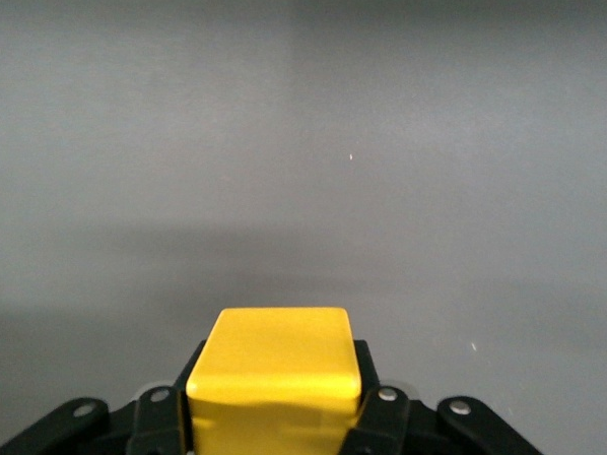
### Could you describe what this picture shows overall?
A plain grey surface with soft shadows and a couple of tiny bright specks fills most of the view. At the bottom, a smooth, glossy yellow block-like object sits between black mechanical parts with metal screws, which look like a gripper.

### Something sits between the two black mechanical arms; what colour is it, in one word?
Yellow

### Which of these is closer to the viewer: the surface at [2, 177] or the surface at [459, 447]?
surface at [459, 447]

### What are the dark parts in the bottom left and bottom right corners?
Black gripper parts with screws

### What's the distance from my viewpoint to the block at [274, 367]? Use m. Round it.
0.11

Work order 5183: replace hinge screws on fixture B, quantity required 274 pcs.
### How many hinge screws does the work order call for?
274 pcs

